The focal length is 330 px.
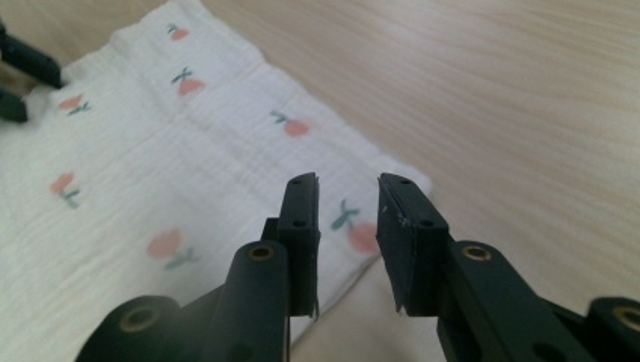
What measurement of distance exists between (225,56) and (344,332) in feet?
0.648

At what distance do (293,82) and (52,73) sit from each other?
181 mm

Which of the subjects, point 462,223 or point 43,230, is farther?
point 43,230

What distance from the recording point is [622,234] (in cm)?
12.8

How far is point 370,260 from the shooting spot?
139 mm

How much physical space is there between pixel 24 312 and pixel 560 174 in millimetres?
254

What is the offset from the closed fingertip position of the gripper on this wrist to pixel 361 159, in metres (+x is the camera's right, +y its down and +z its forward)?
(0.013, -0.017, 0.055)

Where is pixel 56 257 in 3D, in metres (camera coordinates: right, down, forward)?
(-0.134, 0.039, 0.167)

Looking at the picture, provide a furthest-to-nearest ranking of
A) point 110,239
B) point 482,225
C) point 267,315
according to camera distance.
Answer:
point 110,239, point 482,225, point 267,315

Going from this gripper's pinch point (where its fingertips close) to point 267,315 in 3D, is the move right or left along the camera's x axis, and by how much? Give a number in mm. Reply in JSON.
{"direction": "left", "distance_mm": 17}

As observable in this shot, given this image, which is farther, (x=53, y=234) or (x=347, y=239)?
(x=53, y=234)

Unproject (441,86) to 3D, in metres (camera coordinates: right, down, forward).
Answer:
(0.069, -0.053, 0.184)

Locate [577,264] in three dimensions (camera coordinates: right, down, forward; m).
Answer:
(0.099, 0.032, 0.125)

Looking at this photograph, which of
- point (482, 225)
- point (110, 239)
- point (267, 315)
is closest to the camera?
point (267, 315)

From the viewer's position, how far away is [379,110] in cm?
18.2

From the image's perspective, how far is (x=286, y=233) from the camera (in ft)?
0.245

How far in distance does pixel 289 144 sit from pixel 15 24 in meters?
0.336

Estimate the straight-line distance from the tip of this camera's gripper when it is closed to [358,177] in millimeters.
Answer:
51

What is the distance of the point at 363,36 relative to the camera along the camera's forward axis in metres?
0.219

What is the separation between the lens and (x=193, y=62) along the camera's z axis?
0.774ft

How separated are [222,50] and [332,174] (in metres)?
0.140

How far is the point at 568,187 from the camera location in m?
0.142

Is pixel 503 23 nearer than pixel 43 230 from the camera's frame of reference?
No

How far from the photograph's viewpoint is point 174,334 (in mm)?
55

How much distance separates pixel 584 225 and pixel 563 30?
0.418 feet

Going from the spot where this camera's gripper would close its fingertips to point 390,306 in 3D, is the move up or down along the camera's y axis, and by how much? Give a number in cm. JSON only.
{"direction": "down", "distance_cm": 4.3}

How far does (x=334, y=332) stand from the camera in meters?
0.127
